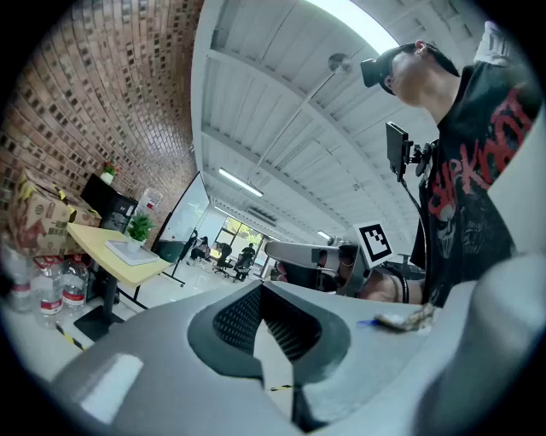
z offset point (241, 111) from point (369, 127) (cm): 46
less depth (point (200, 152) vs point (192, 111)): point (192, 111)
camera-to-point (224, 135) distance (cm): 224
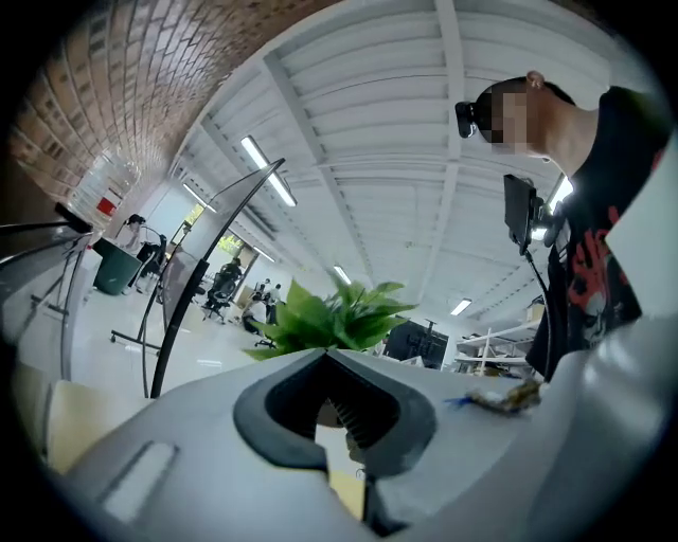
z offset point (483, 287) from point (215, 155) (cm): 48
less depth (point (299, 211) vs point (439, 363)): point (439, 363)
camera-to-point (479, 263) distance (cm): 227
